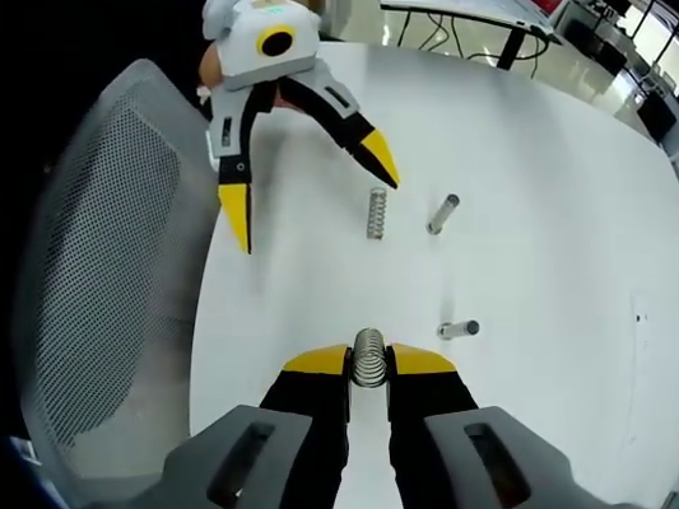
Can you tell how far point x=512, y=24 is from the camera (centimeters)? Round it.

20

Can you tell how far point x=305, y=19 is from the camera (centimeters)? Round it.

12

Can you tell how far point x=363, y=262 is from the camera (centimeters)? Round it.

25

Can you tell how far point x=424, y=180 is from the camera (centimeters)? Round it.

28

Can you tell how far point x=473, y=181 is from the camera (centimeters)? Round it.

28

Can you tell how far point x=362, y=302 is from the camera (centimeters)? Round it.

24

